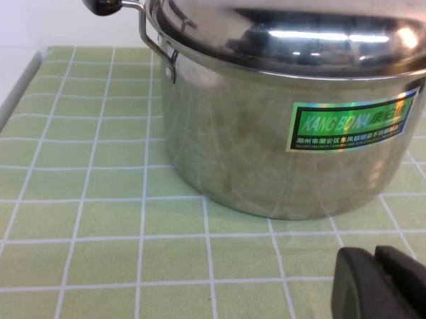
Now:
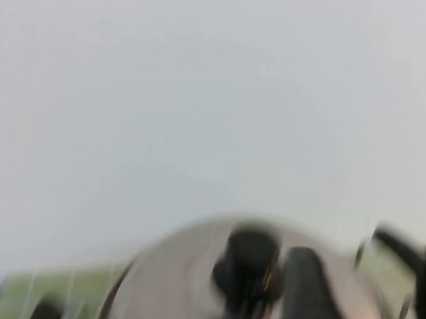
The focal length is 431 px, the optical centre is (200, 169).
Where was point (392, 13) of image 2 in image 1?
out of view
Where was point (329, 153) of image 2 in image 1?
out of view
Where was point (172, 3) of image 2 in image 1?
out of view
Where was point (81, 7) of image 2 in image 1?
out of view
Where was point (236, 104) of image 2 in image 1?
out of view
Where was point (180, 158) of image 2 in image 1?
out of view
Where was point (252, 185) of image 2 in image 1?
out of view
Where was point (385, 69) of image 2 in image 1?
out of view
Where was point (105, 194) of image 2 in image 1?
out of view
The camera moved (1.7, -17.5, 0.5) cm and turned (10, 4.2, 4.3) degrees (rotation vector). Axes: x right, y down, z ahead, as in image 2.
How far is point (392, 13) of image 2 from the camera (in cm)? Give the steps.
Match in image 1: out of view, so can't triangulate
Depth: about 42.9 cm
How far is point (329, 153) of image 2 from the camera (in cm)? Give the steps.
Match in image 1: out of view, so can't triangulate
Depth: about 51.1 cm
